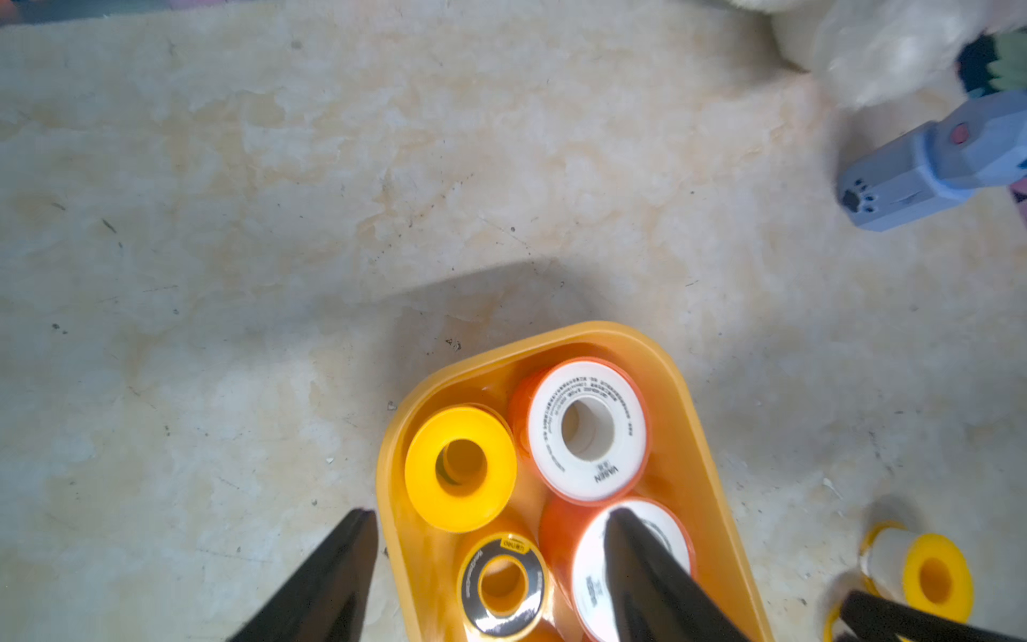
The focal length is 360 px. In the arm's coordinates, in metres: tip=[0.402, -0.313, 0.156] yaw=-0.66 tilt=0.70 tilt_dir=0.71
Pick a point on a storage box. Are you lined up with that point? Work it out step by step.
Storage box: pixel (560, 333)
Going straight down, the gripper lands at: (467, 462)
Gap right in the picture ≈ 0.044 m
Gap up in the picture ≈ 0.063 m
Picture right, in the arm's axes = (cos(yaw), sin(yaw)) = (cos(-0.66), sin(-0.66)) = (0.790, -0.613)
Picture up, in the arm's axes = (-sin(yaw), cos(yaw)) = (0.613, 0.790)
Move = gap right × picture right + gap up × picture up = 0.044 × (0.790, -0.613) + 0.063 × (0.613, 0.790) = (0.073, 0.023) m
Goal = tip + move = (0.402, -0.313) + (0.073, 0.023) = (0.475, -0.290) m
Distance to move = √(0.073² + 0.023²) = 0.077 m
Lined up (within 0.02 m)? 0.077 ≥ 0.02, so no
